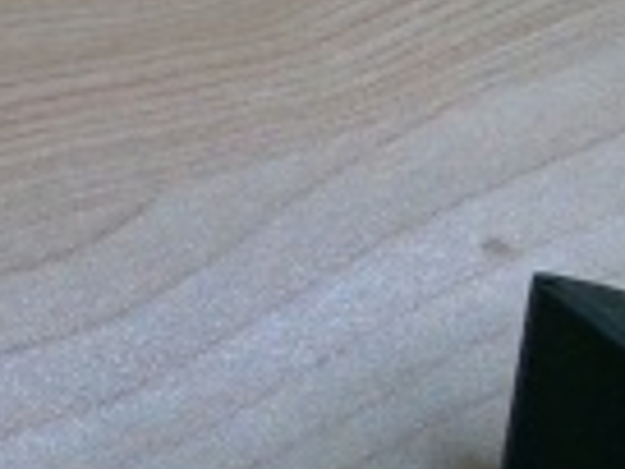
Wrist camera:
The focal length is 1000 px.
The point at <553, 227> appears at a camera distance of 13.7 cm.
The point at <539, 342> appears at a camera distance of 9.6 cm.
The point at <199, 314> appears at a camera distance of 12.1 cm.
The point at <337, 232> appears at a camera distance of 13.0 cm.
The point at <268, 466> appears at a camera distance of 11.3 cm.
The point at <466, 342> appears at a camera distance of 12.6 cm.
